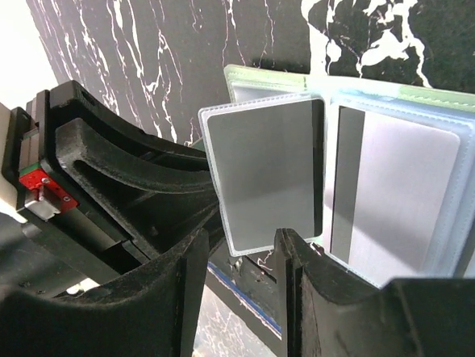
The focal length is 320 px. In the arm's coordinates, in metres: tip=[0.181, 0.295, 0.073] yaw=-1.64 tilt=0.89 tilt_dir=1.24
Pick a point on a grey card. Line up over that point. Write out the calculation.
Grey card: pixel (266, 170)
Going straight down, the gripper lands at: (300, 197)
Gap right in the picture ≈ -0.012 m
Gap up in the picture ≈ 0.018 m
Picture right, in the arm's axes = (cos(yaw), sin(yaw)) = (cos(-1.64), sin(-1.64)) = (-0.069, -0.998)
Picture up, in the arm's axes = (-sin(yaw), cos(yaw)) = (0.998, -0.069)
Move = gap right × picture right + gap up × picture up = -0.012 × (-0.069, -0.998) + 0.018 × (0.998, -0.069) = (0.019, 0.011) m
Goal = tip + move = (0.181, 0.295) + (0.019, 0.011) = (0.200, 0.306) m
Length of the move = √(0.019² + 0.011²) = 0.022 m
Already lined up (within 0.02 m)? 0.022 ≥ 0.02, so no
